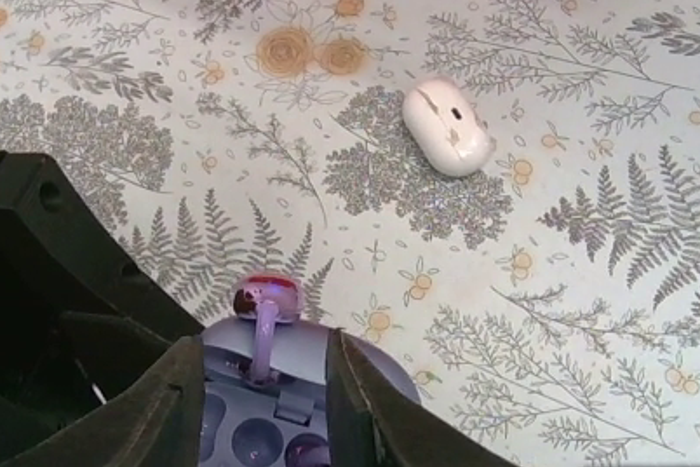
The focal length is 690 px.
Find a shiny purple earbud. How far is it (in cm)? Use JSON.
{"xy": [272, 300], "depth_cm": 16.8}
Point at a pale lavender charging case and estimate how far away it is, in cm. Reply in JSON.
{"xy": [263, 436], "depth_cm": 17.9}
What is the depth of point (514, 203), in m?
0.426
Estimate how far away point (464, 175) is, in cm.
43.4
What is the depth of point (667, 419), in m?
0.384
